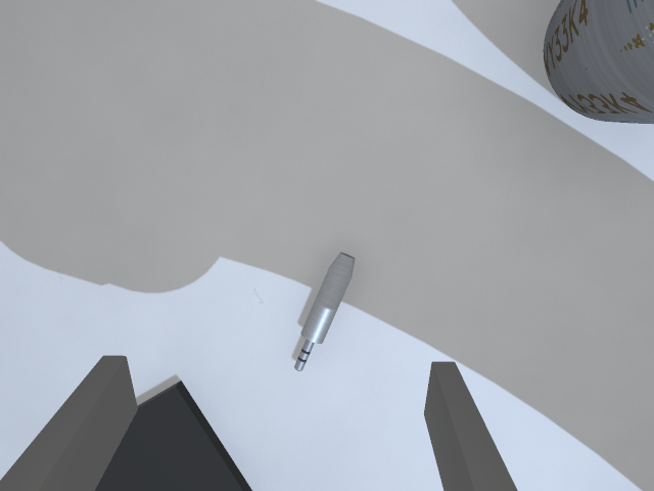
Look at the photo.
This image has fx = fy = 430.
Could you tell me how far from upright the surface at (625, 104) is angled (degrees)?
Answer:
approximately 10°
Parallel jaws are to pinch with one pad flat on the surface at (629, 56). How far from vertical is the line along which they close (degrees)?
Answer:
approximately 81°
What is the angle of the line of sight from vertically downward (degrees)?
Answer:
approximately 7°
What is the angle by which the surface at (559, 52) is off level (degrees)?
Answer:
approximately 79°
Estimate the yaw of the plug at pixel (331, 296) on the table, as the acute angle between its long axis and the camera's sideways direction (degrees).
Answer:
approximately 67°
